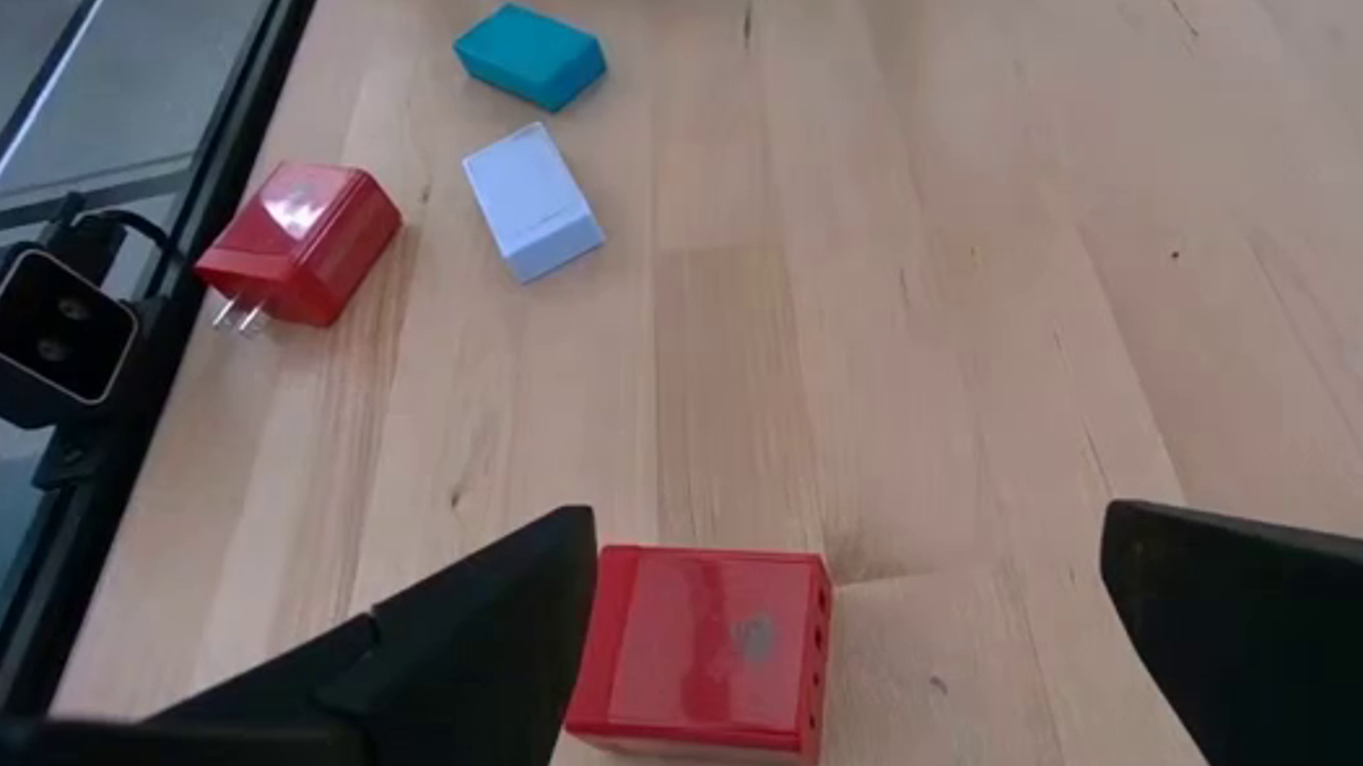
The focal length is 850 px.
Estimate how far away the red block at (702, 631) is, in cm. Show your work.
Actual span ≈ 4.6 cm
Opposite edges: (692, 755), (709, 548)
Span in the image = sqrt((709 - 692)^2 + (755 - 548)^2) = 208 px
Distance = focal length * actual span / span in the image = 850 * 4.6 / 208 = 18.8 cm
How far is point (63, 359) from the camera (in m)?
0.280
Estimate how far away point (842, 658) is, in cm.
21.2
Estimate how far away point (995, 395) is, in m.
0.244
